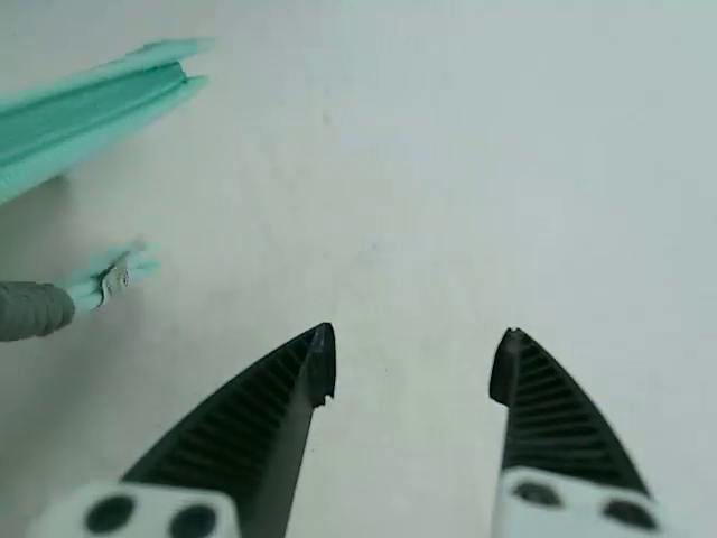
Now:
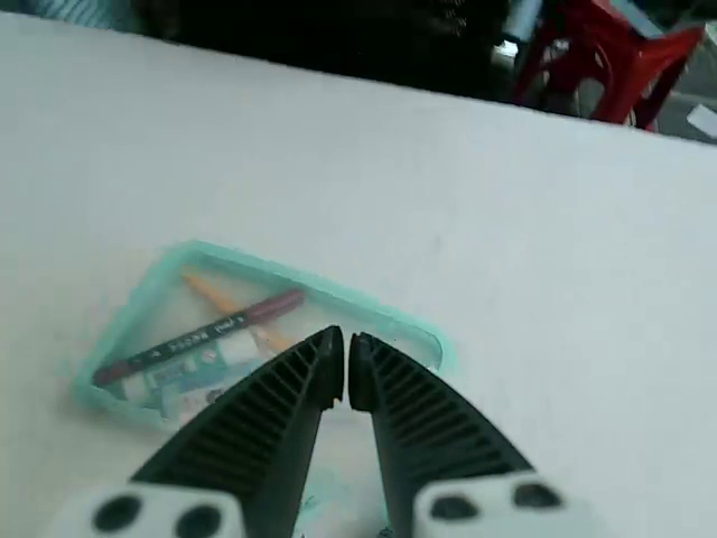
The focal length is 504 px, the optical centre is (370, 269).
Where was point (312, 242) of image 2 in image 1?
[183, 177]
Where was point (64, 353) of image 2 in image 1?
out of view
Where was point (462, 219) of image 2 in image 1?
[365, 103]
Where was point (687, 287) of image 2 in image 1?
[648, 122]
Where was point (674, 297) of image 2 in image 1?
[636, 138]
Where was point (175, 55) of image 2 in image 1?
out of view
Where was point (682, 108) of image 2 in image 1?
out of view
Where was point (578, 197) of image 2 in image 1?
[502, 43]
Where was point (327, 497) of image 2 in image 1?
hidden
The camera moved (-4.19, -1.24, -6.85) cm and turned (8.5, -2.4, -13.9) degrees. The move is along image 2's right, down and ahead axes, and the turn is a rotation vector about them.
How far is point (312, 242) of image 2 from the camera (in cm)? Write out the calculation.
Match in image 1: (183, 177)
Lens distortion: small
Without the rotation = (183, 177) rotated by (-8.5, 2.4, 13.9) degrees = (228, 215)
Disparity in x = 228 - 312 = -84 px
Pixels from centre = 228 - 370 = -142 px
Depth = (focal length * move right - pixels from centre * move ahead) / disparity = (504 * (-4.19) - (-142) * (-6.85)) / (-84) = (-2111.76 - 972.7) / (-84) = -3084.46 / (-84) = 36.7 cm
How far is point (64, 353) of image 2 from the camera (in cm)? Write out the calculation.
Match in image 1: out of view, so can't triangulate
Depth: about 32.2 cm
